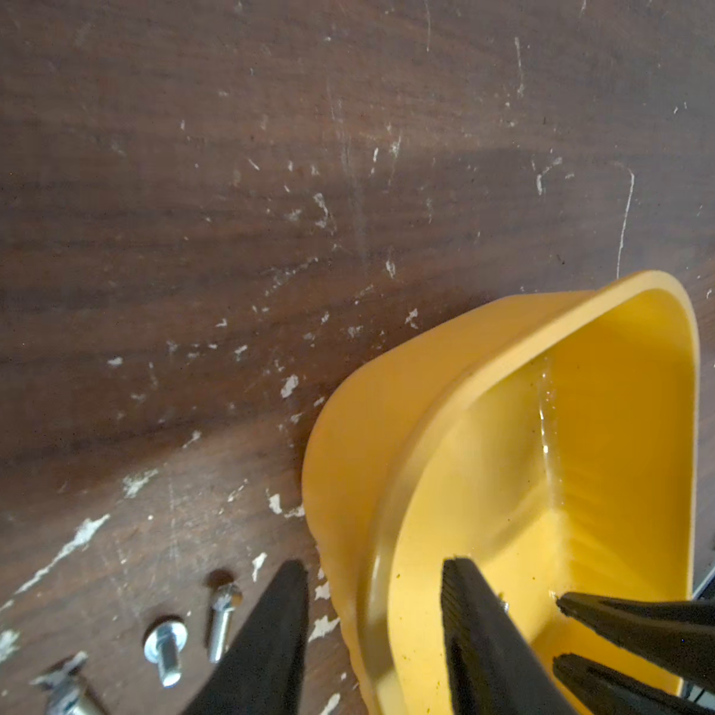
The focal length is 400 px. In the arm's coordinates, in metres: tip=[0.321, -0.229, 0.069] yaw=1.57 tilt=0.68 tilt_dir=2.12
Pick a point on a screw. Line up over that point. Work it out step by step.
Screw: at (165, 642)
Going straight down, the gripper lands at: (301, 509)
Error right in the image ≈ -0.039 m
Error up in the image ≈ -0.034 m
Image right, in the arm's axes = (cos(yaw), sin(yaw)) = (cos(1.57), sin(1.57)) = (0.001, 1.000)
Image up, in the arm's axes = (-sin(yaw), cos(yaw)) = (-1.000, 0.001)
Move = error right × image right + error up × image up = -0.039 × (0.001, 1.000) + (-0.034) × (-1.000, 0.001) = (0.034, -0.039) m
Goal = tip + move = (0.321, -0.229) + (0.034, -0.039) = (0.355, -0.268) m
Distance to move = √(0.034² + (-0.039)²) = 0.052 m
Already lined up (within 0.02 m)? 0.052 ≥ 0.02, so no
